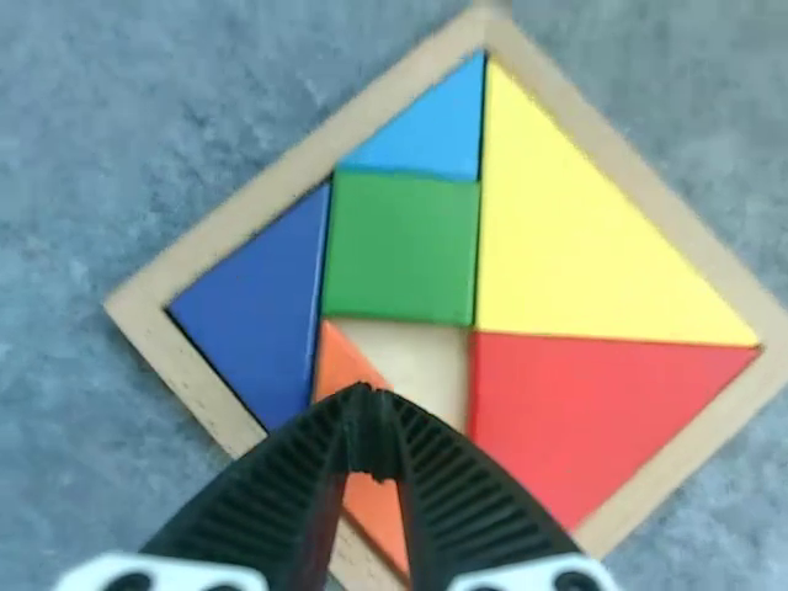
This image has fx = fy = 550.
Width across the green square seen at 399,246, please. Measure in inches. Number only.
1.4
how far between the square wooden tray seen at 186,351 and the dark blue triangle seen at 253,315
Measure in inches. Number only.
0.7
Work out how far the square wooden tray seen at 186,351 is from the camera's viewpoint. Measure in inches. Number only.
5.0
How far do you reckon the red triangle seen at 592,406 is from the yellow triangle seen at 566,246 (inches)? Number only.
1.5
